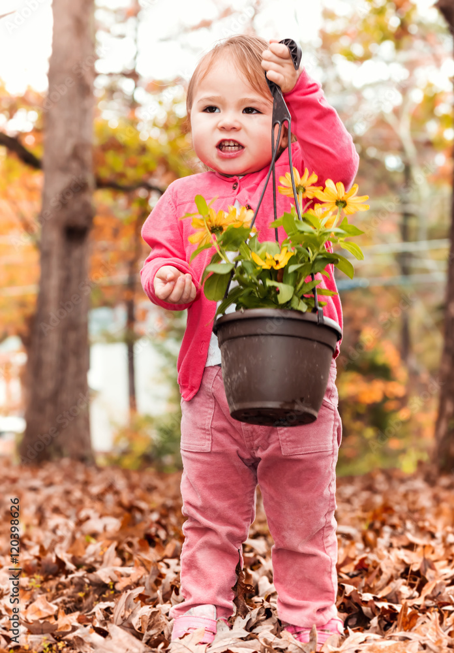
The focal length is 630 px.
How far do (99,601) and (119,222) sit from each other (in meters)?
14.4

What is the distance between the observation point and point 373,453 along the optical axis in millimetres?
13859

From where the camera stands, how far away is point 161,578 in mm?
2551

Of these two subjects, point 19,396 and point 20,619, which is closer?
point 20,619

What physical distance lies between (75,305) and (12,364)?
19.7 metres

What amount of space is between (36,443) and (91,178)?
3.44 m

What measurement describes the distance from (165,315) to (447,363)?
9.04 m

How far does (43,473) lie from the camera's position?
6570 mm

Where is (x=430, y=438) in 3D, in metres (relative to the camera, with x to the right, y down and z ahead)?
(6.87, 3.77, 21.34)

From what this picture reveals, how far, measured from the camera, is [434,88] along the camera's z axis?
9.36m

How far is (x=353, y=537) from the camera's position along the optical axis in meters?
3.39

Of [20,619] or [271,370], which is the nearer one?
[271,370]

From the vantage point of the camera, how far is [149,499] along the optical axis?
4.75 metres

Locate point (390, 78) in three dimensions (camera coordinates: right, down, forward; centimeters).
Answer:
(462, -702, 1791)

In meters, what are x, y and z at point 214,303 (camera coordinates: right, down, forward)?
(-0.04, -0.07, 2.02)

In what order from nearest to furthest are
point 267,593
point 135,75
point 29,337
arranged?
point 267,593
point 135,75
point 29,337

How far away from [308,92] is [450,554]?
2.17 metres

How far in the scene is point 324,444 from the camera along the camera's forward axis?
1.99m

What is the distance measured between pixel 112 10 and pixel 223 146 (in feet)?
47.4

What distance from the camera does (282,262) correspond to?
161cm

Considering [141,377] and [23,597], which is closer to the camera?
[23,597]

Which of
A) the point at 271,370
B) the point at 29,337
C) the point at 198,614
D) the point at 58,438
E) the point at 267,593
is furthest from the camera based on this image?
the point at 29,337

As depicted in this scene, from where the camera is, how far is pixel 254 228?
178 centimetres
